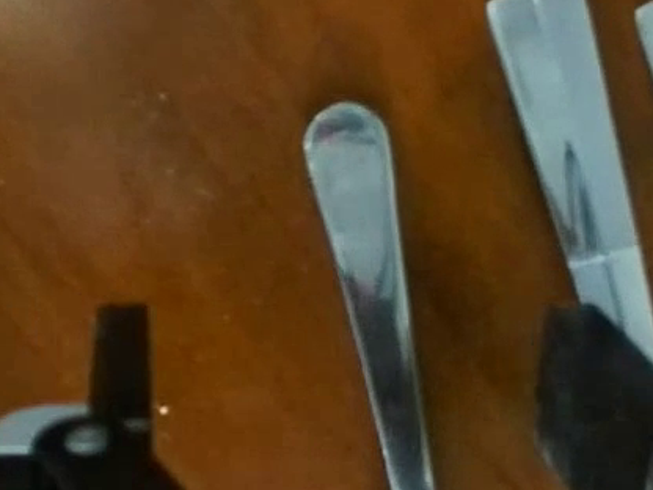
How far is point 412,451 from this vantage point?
0.194 meters

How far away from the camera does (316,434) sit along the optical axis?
0.632 ft

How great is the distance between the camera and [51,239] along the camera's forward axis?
0.613 feet

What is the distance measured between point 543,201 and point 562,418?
45 millimetres

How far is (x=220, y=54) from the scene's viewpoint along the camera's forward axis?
0.191 meters

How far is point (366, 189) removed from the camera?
0.634 feet

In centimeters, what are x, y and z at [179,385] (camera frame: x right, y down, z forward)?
(-2.4, 2.3, 19.0)

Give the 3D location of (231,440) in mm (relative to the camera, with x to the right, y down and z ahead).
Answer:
(-16, 32, 191)

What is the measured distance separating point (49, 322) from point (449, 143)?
7.3cm

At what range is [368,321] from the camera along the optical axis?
0.193m

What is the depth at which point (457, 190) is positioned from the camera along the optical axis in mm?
196

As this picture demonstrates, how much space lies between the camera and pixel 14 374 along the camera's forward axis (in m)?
0.186

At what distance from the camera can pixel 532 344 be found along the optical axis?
0.198 meters

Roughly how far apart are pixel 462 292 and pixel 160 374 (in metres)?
0.052

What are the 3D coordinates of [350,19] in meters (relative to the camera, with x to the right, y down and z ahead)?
(0.004, -0.037, 0.194)
